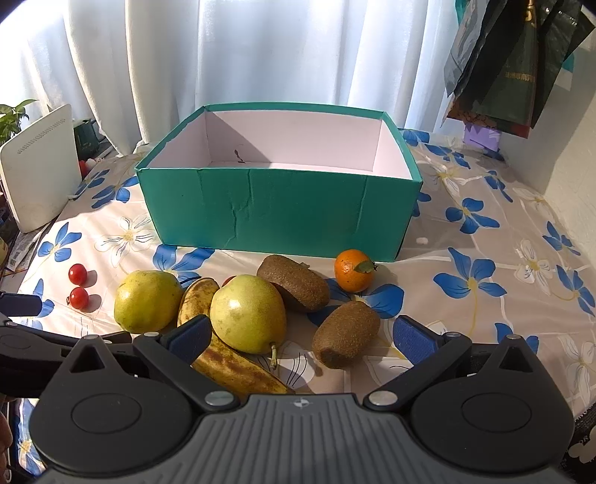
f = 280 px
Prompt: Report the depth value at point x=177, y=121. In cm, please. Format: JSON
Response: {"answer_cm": 55.5}

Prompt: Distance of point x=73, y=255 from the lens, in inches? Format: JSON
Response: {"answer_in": 11.9}

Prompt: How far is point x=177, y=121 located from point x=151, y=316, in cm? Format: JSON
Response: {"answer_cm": 52.5}

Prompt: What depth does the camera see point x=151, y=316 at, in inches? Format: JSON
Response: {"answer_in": 8.3}

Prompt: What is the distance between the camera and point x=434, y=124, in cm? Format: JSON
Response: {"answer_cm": 62.4}

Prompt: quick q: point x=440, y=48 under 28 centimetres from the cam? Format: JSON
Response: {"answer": false}

